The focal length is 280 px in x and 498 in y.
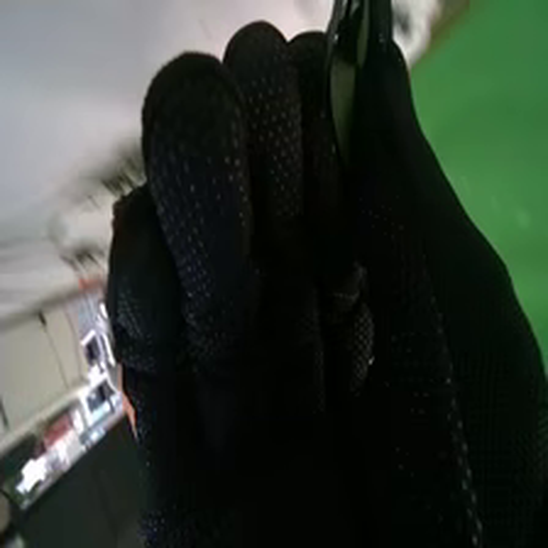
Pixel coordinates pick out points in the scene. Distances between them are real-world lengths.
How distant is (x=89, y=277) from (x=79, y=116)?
152mm

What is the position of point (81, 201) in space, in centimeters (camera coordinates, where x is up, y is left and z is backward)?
(2.2, 10.6, -14.9)

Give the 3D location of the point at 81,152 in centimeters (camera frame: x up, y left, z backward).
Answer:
(3.0, 8.8, -12.3)

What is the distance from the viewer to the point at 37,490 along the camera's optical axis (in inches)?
25.04

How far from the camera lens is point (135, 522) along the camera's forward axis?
707 mm

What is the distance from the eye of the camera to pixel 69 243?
173 mm

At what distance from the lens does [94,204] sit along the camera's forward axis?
0.159m

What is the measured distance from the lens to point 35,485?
0.637m

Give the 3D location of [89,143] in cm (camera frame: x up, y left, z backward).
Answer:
(3.2, 8.3, -12.2)

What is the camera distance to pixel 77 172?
0.131 m

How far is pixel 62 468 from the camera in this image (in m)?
0.672

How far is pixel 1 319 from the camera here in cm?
19.0

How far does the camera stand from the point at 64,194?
137mm

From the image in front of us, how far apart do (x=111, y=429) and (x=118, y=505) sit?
11.6 centimetres
